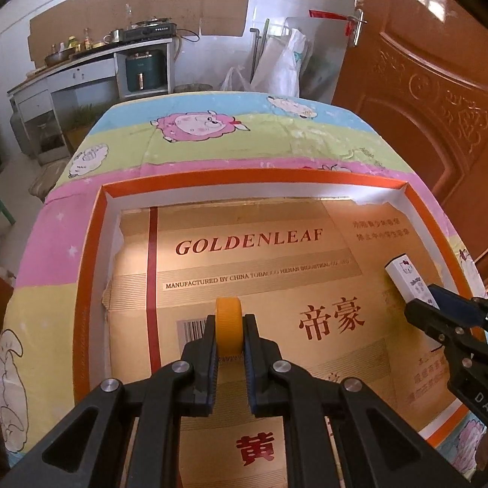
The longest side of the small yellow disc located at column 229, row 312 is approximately 2.7 cm.
